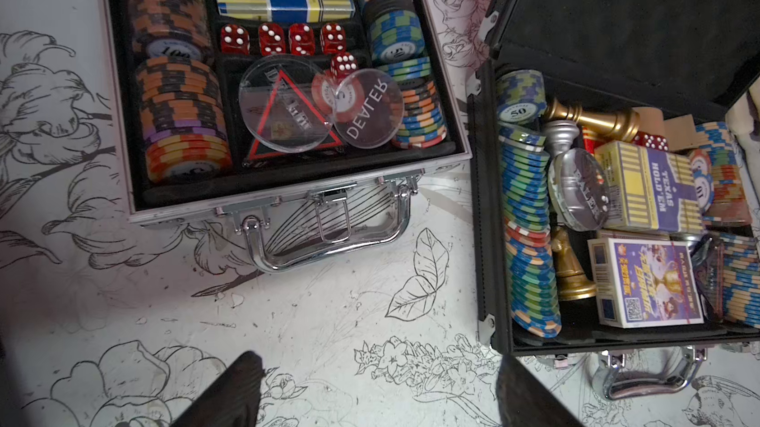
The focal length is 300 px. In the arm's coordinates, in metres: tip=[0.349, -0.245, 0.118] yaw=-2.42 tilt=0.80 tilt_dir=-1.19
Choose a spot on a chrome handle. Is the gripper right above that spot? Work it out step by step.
Chrome handle: pixel (612, 388)
Spot straight below the gripper: (327, 329)
Error right in the image ≈ 0.224 m
Error up in the image ≈ -0.051 m
Image right, in the arm's axes = (cos(yaw), sin(yaw)) = (cos(-2.42), sin(-2.42)) = (-0.751, -0.661)
Image up, in the arm's axes = (-sin(yaw), cos(yaw)) = (0.661, -0.751)
Move = error right · image right + error up · image up = 0.224 · (-0.751, -0.661) + (-0.051) · (0.661, -0.751) = (-0.202, -0.110) m
Goal = tip + move = (0.349, -0.245) + (-0.202, -0.110) = (0.147, -0.355) m
Length of the move = √((-0.202)² + (-0.110)²) = 0.230 m
Lined up (within 0.02 m)? 0.230 ≥ 0.02, so no
